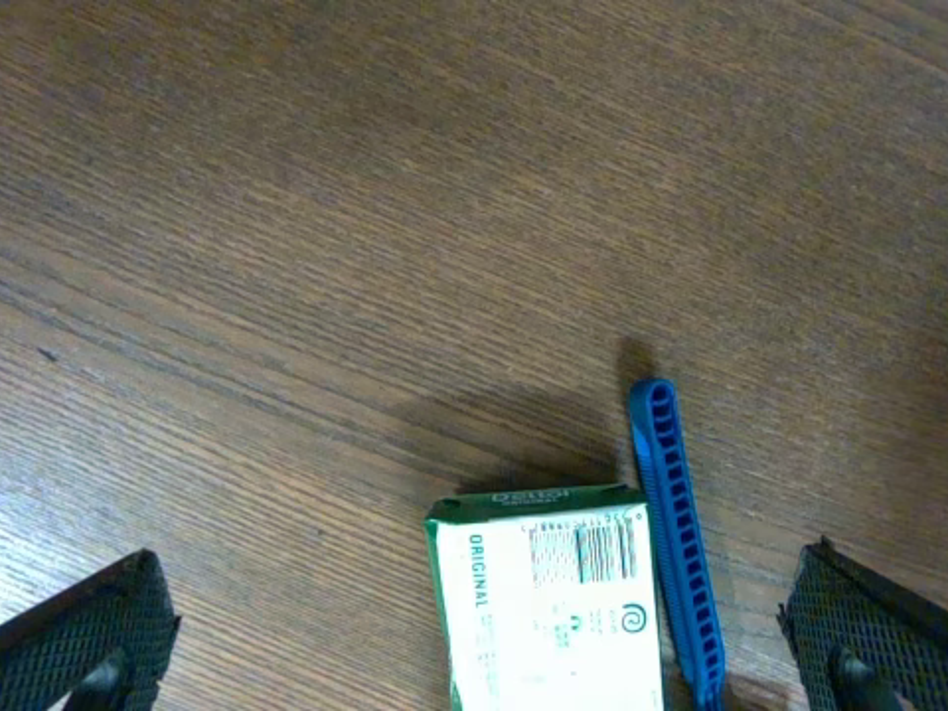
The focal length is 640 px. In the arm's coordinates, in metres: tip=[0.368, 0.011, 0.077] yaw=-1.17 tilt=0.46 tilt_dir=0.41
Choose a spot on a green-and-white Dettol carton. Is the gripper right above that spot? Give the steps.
Green-and-white Dettol carton: pixel (544, 573)
Going straight down, the gripper lands at: (483, 475)
Gap right in the picture ~ 0.015 m
Gap up in the picture ~ -0.018 m
Picture right, in the arm's axes = (cos(yaw), sin(yaw)) = (cos(-1.17), sin(-1.17)) = (0.390, -0.921)
Picture up, in the arm's axes = (-sin(yaw), cos(yaw)) = (0.921, 0.390)
Move = gap right * picture right + gap up * picture up = 0.015 * (0.390, -0.921) + (-0.018) * (0.921, 0.390) = (-0.011, -0.021) m
Goal = tip + move = (0.368, 0.011) + (-0.011, -0.021) = (0.357, -0.010) m
Length of the move = sqrt((-0.011)**2 + (-0.021)**2) = 0.024 m
Lined up (within 0.02 m)? 0.024 >= 0.02, so no
